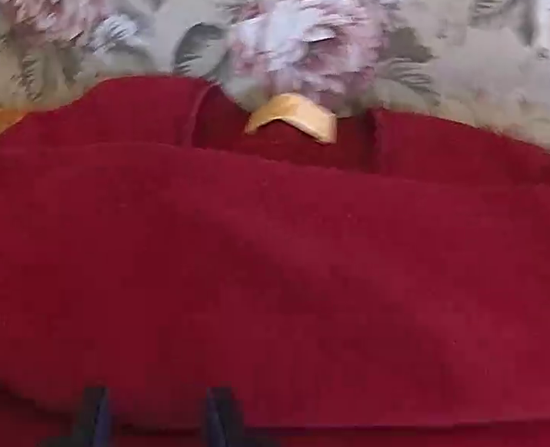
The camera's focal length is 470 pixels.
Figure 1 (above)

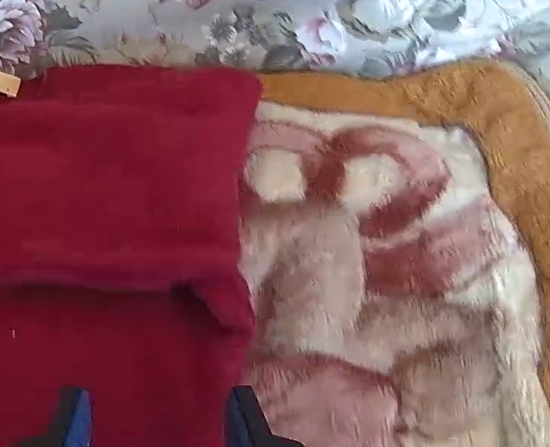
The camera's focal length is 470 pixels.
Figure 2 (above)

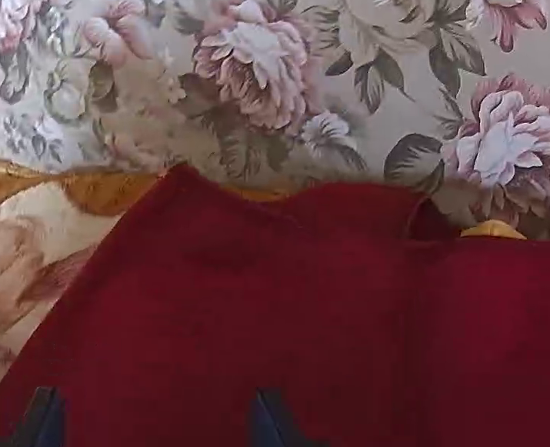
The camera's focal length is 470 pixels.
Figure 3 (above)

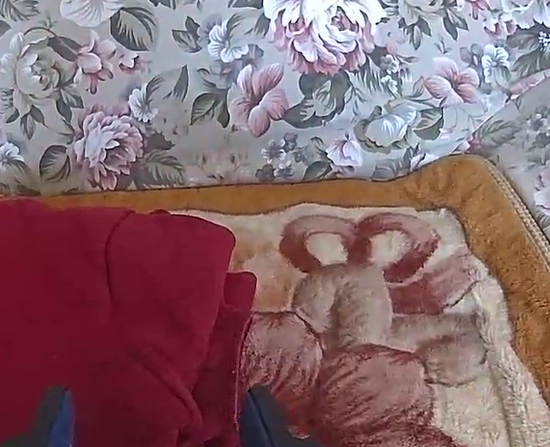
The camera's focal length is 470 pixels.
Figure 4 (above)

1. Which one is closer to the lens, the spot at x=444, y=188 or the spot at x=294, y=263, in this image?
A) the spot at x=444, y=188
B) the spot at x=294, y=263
B
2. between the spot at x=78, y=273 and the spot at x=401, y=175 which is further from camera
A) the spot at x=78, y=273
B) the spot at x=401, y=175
B
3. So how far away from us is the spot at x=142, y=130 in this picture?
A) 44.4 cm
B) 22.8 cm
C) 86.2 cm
A
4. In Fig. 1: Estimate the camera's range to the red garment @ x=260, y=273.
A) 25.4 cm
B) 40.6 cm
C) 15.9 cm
C
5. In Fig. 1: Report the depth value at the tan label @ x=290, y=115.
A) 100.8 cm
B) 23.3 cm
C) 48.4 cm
B
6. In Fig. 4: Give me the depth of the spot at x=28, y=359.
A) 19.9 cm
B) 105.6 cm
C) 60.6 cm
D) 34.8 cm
A
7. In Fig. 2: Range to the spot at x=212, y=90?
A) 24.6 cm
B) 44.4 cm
A
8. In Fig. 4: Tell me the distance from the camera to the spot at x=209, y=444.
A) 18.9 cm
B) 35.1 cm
A
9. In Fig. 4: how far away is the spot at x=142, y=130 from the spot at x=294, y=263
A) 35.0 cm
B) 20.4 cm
B
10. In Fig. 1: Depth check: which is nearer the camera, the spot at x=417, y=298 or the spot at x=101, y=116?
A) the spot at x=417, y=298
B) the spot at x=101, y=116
A
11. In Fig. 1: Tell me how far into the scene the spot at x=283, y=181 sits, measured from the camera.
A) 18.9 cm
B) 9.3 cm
A
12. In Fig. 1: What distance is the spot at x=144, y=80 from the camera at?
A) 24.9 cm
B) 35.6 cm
A
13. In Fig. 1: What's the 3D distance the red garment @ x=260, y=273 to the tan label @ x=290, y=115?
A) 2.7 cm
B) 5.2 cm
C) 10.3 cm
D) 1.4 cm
C
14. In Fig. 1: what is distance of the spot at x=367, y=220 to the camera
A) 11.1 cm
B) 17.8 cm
B
